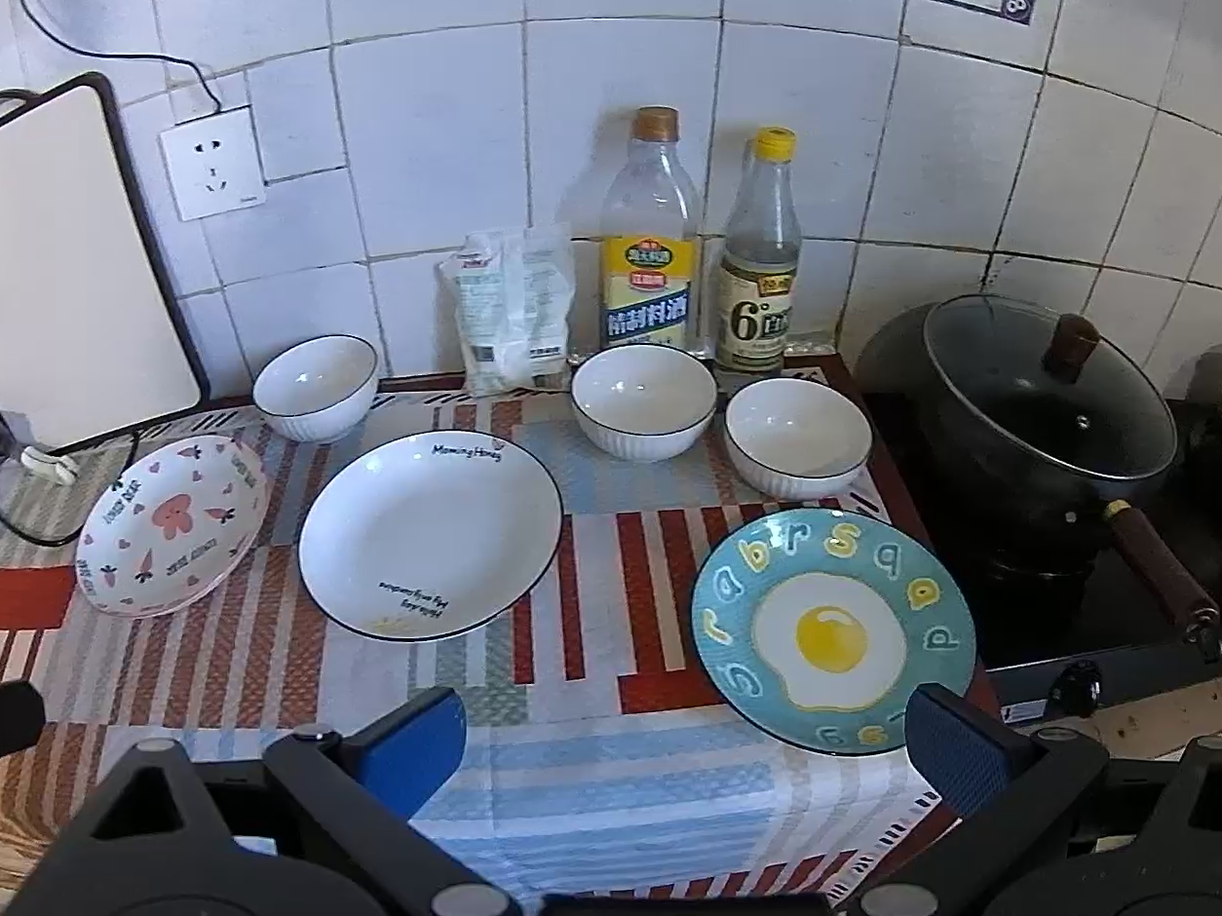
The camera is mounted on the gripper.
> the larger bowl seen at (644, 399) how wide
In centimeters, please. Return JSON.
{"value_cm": 11.7}
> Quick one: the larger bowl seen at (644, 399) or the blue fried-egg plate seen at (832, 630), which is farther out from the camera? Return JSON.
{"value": "larger bowl"}
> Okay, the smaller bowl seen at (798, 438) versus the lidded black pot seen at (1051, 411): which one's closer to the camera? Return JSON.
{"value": "lidded black pot"}
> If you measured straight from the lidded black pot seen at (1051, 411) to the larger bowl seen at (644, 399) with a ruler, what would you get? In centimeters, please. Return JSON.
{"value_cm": 33.8}
